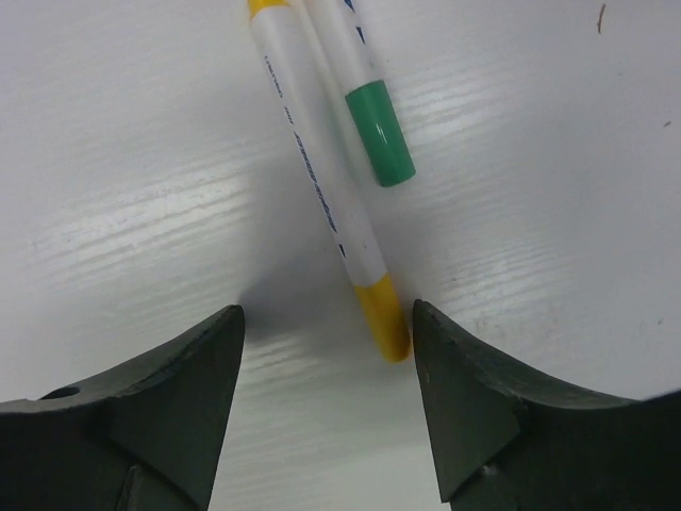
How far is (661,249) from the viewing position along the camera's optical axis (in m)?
0.14

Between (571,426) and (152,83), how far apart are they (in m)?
0.14

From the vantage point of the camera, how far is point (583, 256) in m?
0.14

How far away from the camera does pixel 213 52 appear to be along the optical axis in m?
0.12

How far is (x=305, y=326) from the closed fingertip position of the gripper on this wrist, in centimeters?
0.9

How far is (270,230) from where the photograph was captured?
141 mm

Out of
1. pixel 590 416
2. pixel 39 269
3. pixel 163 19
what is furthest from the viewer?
pixel 39 269

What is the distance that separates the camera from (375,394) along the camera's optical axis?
0.520 ft

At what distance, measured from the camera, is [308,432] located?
0.535 feet

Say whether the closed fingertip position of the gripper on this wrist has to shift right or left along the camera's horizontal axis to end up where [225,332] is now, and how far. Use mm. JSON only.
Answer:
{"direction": "left", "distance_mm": 29}

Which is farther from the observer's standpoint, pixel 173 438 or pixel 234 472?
pixel 234 472

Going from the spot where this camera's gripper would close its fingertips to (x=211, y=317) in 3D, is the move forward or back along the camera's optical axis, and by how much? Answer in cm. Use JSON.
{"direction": "back", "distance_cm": 2.3}

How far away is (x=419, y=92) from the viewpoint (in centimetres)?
12.9

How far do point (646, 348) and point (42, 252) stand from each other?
218 millimetres

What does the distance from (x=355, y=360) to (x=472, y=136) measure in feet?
0.28

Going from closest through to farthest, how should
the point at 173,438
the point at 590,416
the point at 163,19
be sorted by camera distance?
the point at 590,416 < the point at 173,438 < the point at 163,19

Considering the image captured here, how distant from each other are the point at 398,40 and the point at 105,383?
0.383 ft

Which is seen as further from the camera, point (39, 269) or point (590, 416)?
point (39, 269)

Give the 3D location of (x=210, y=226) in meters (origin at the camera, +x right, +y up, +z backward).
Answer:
(-0.044, 0.011, -0.140)

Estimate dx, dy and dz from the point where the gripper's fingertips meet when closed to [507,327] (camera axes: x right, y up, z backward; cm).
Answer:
(6.5, -0.6, -0.2)

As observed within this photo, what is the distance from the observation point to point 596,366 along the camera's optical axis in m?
0.16

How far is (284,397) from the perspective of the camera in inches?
6.25

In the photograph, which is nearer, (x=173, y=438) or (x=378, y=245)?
(x=173, y=438)

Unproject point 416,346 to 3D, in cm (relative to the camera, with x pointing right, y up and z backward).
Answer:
(2.5, -2.9, -14.1)

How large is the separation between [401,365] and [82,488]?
0.368 ft

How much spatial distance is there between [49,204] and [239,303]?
0.07m

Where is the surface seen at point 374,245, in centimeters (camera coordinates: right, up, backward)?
(1.0, 0.4, -14.0)
